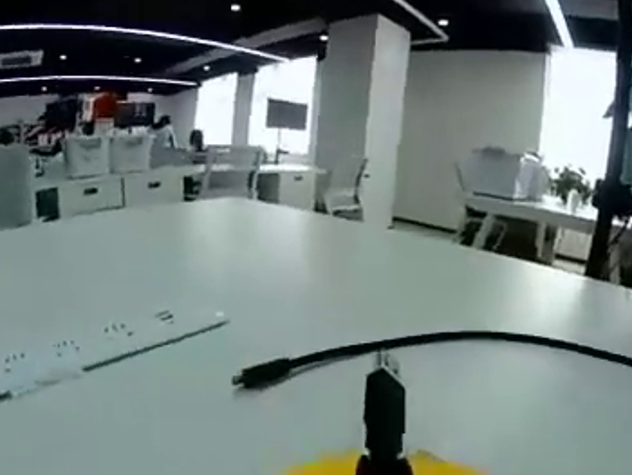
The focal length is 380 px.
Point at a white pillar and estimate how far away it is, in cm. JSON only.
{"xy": [362, 116], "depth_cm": 387.8}
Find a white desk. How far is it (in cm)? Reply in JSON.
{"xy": [130, 459], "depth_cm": 13.0}
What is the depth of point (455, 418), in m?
0.193
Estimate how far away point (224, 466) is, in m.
0.141
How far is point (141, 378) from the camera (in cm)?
18.9
